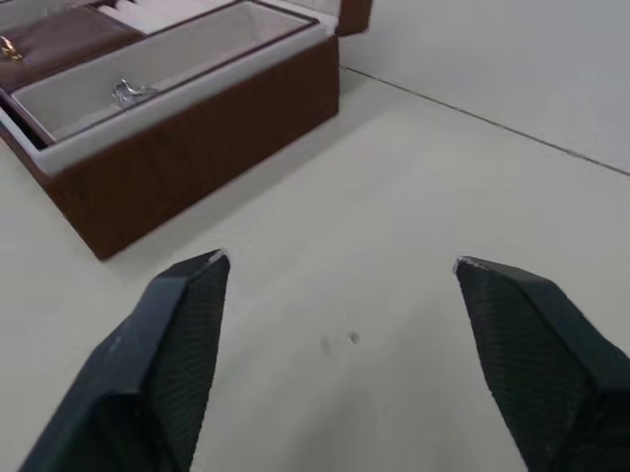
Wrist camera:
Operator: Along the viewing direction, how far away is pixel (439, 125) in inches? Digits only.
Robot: 9.1
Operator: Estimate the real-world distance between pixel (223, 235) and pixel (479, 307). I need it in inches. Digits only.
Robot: 5.0
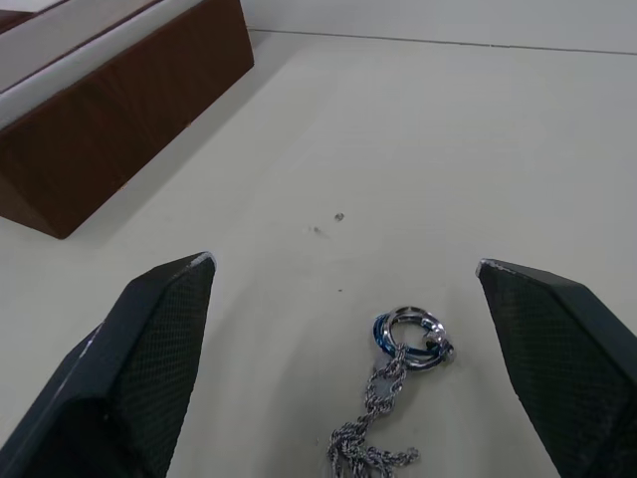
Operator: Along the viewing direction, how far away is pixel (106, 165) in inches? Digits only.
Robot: 7.2
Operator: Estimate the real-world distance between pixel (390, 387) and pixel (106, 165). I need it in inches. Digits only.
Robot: 6.3
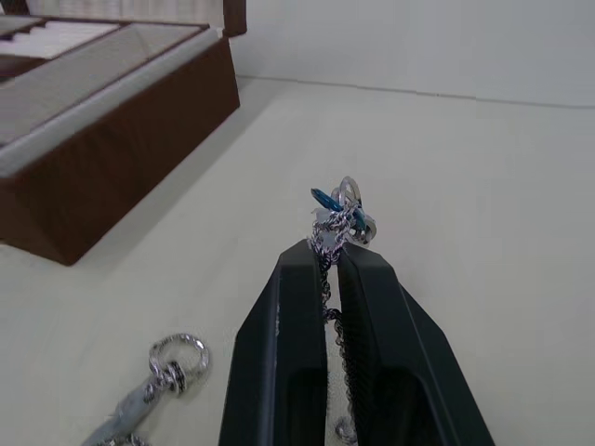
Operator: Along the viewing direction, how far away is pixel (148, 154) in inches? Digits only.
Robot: 7.8
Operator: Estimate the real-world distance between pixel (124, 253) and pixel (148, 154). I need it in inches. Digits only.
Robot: 2.3
